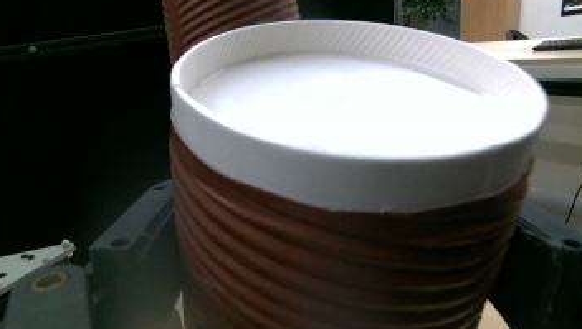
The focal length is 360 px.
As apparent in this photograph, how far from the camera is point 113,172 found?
4.214 ft

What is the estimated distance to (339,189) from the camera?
0.161 feet

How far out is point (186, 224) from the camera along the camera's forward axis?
0.217 feet

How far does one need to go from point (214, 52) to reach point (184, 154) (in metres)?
0.035

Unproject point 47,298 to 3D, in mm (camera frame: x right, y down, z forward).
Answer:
(-41, 22, 59)

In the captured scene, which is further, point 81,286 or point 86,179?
point 86,179

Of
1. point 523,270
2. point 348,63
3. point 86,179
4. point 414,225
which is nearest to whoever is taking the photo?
point 414,225

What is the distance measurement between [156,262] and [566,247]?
78mm

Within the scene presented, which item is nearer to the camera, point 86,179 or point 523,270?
point 523,270

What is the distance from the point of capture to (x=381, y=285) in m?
0.054

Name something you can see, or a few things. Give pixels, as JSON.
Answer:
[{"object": "cup", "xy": [356, 143]}]

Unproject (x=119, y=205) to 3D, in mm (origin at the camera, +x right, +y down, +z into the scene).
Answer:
(-633, 153, 1325)

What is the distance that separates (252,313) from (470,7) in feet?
14.999

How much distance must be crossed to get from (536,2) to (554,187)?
289.5cm

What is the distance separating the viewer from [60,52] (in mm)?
1113

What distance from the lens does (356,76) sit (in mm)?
91

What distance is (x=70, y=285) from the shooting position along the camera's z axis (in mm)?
62

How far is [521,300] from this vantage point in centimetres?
7.5
